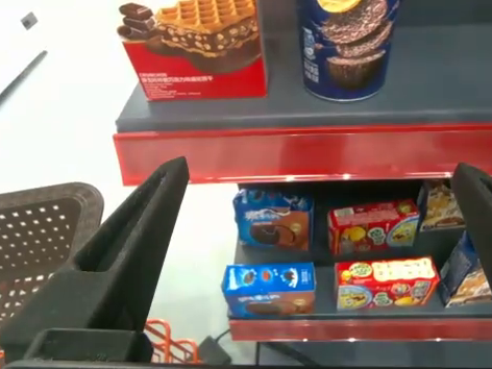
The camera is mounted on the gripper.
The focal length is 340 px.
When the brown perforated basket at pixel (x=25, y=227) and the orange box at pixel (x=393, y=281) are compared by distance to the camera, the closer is the brown perforated basket.
